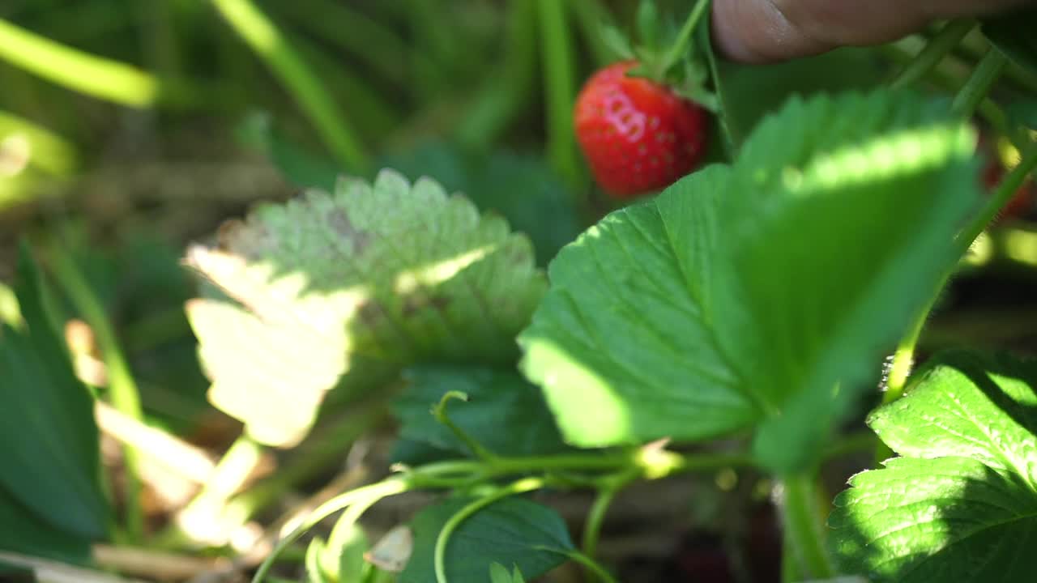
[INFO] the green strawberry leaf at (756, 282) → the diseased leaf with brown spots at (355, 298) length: 9.6 cm
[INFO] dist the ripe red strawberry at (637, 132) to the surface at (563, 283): 5.9 cm
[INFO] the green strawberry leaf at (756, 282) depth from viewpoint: 16.5 cm
